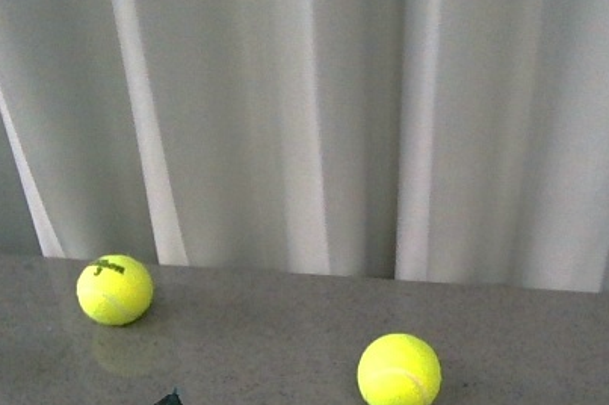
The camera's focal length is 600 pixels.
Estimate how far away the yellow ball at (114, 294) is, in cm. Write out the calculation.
Real span: about 6.7 cm
Endpoints: (114, 254), (114, 324)
Span in pixels = 324 - 254 = 70 px
Distance = focal length * real span / span in pixels = 600 * 6.7 / 70 = 57.4 cm
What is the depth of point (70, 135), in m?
0.64
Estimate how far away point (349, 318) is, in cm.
62.2
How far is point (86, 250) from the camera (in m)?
0.72
